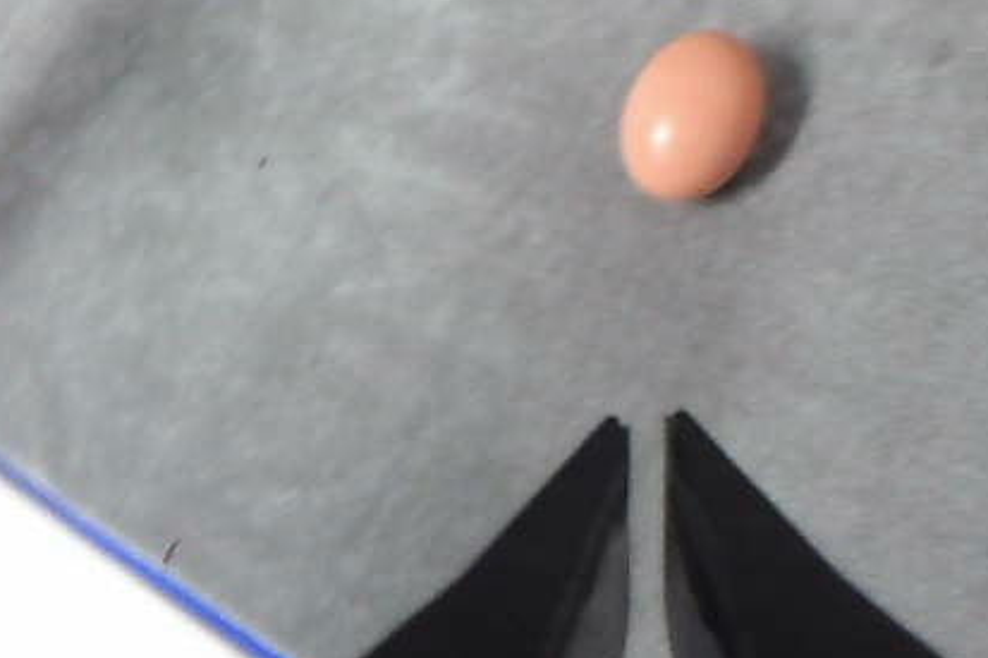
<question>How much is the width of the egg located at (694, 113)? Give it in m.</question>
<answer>To fit around the egg located at (694, 113), the fingers should spread 0.044 m.</answer>
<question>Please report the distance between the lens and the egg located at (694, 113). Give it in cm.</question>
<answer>The egg located at (694, 113) is at a depth of 33.2 cm.</answer>
